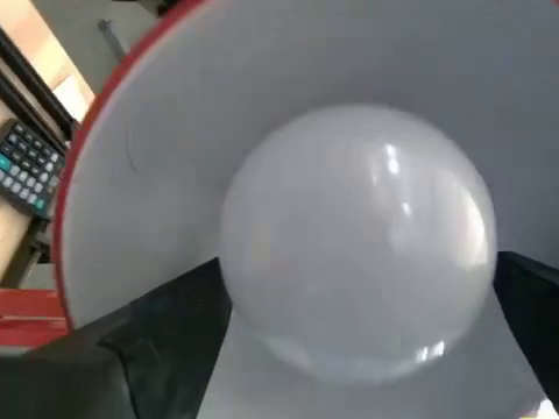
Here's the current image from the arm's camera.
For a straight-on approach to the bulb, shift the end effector 0.4 cm to the left and 2.3 cm up.
